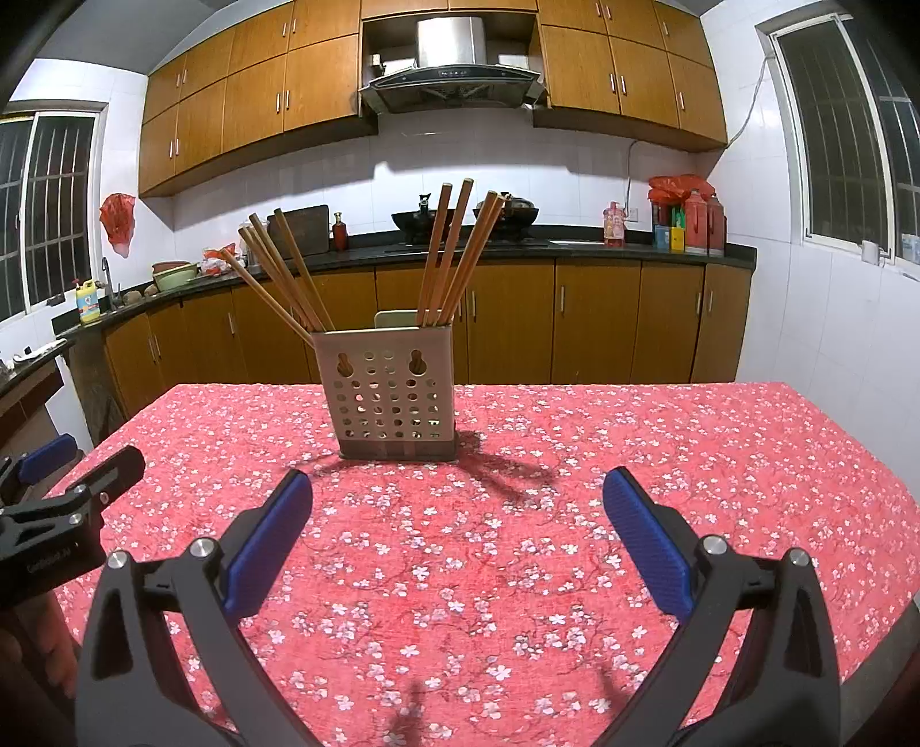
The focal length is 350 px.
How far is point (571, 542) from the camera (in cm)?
24.8
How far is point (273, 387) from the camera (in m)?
0.54
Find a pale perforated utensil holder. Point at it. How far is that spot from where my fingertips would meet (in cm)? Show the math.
Where the fingertips would meet: pixel (461, 472), depth ≈ 12.9 cm
Pale perforated utensil holder: pixel (388, 380), depth ≈ 32.6 cm
Forward = object depth − fingertip depth = 32.6 − 12.9 = 19.7 cm
Right of the fingertips ≈ -6.7 cm
Down from the fingertips ≈ -3.2 cm
Total distance = √(forward² + right² + down²) = √(19.7² + (-6.7)² + (-3.2)²) = 21.1 cm
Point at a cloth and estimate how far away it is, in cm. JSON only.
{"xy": [471, 600], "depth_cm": 20.7}
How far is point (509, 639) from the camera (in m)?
0.17
